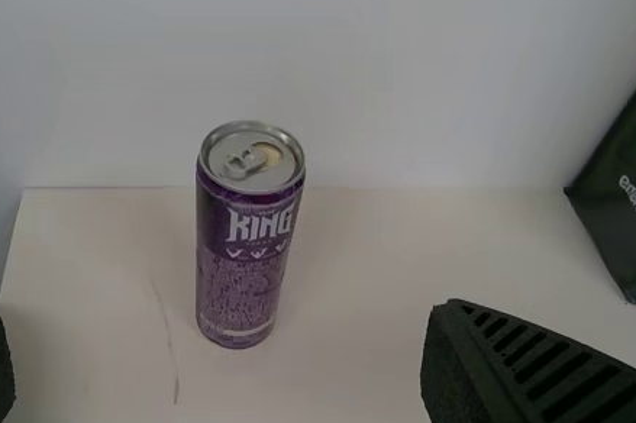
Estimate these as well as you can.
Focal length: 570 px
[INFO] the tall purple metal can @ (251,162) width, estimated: 52 millimetres
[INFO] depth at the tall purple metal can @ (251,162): 286 millimetres
